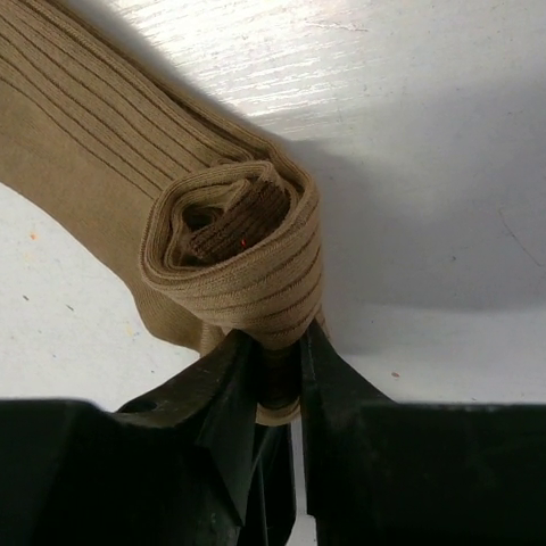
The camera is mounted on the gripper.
Where's the tan sock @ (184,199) relative to the claw, left or right? Use a full sentence.
Answer:
For alignment with the tan sock, the direction of travel is left.
Tell me the along-axis distance from the gripper's tips to the tan sock. Use a full sentence.
Answer:
Along the gripper's pointing direction, the tan sock lies ahead of the fingertips by 1.7 cm.
